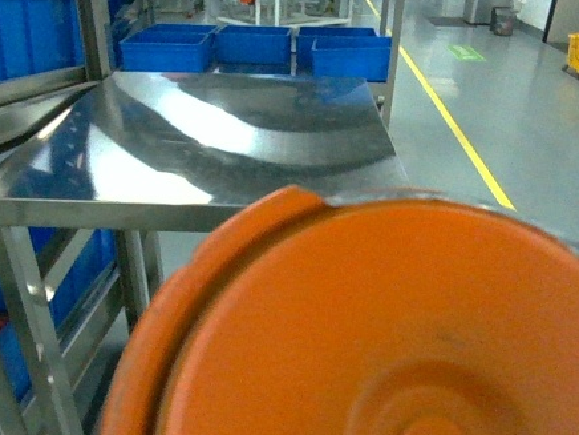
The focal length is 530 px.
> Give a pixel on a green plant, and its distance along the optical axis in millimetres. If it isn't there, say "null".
null
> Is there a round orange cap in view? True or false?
True.
